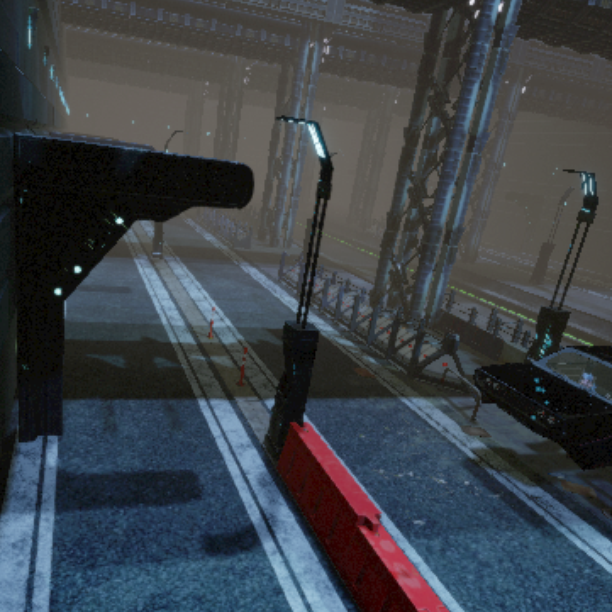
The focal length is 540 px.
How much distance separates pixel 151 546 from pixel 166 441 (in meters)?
2.82

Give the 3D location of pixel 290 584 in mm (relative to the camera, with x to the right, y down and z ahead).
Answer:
(-210, 3607, 6717)

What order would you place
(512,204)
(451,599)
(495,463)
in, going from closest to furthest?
(451,599) → (495,463) → (512,204)

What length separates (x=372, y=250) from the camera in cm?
4344

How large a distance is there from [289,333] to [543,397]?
459 cm

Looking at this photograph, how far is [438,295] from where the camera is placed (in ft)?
65.4

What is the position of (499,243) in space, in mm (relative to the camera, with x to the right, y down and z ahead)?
(17947, -5568, 54890)

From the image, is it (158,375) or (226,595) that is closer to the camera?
(226,595)

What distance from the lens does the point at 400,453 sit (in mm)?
10718

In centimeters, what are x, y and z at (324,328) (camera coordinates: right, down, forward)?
(53, 83, 1836)

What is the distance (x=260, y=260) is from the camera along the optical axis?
28.7 m

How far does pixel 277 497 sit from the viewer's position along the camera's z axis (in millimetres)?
8523

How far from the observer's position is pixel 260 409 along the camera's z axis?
11448mm

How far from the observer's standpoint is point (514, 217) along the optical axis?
174 feet

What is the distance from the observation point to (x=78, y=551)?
6480 millimetres

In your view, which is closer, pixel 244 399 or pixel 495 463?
pixel 495 463

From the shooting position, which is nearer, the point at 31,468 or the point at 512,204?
the point at 31,468

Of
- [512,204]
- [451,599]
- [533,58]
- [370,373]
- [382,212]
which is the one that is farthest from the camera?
[382,212]

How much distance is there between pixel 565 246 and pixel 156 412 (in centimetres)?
4511

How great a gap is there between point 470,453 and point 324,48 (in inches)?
1052

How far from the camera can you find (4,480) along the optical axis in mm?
7544

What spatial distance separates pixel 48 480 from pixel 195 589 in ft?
10.2

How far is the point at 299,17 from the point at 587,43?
14.6 metres
